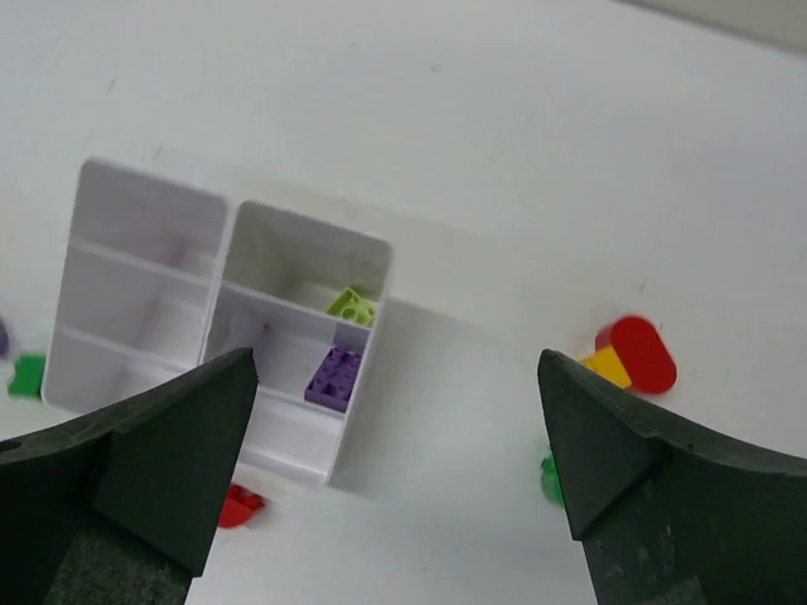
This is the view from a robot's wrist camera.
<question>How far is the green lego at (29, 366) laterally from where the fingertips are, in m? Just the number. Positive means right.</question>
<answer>-0.271</answer>
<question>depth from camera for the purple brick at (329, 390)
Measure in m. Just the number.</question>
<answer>0.340</answer>
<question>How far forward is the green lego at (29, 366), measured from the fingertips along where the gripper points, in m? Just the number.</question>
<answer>0.106</answer>
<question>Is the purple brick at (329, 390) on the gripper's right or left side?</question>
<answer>left</answer>
